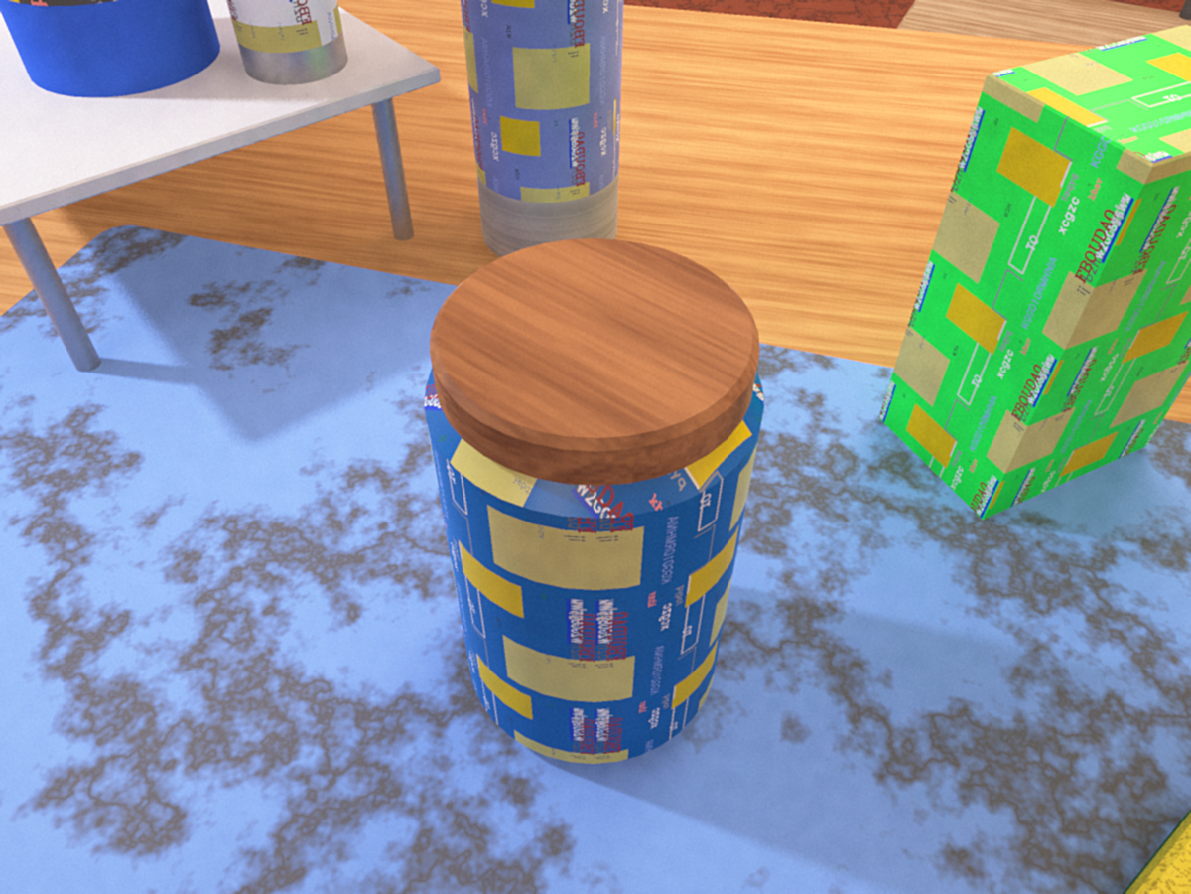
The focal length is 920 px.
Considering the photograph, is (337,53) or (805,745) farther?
(337,53)

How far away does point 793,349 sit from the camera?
0.45 meters

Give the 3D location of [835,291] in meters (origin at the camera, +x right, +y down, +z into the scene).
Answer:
(0.125, -0.081, 0.481)

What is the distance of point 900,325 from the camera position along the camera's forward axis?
18.18 inches

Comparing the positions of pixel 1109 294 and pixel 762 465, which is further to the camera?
pixel 762 465

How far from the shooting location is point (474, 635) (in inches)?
10.78

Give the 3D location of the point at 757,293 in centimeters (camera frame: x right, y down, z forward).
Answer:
(8.4, -8.0, 48.0)

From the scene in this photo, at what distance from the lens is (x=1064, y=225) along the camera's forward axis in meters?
0.29

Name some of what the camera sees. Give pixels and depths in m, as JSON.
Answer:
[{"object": "jar", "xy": [593, 486], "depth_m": 0.207}]

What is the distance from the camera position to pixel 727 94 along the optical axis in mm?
639

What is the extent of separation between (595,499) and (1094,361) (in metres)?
0.22

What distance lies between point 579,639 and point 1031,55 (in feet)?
2.14

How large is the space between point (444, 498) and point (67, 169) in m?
0.25

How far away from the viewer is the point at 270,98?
0.42 meters

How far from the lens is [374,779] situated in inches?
11.68

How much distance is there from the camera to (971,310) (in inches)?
13.45

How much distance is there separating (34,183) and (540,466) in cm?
28.8

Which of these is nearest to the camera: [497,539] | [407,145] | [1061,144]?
[497,539]
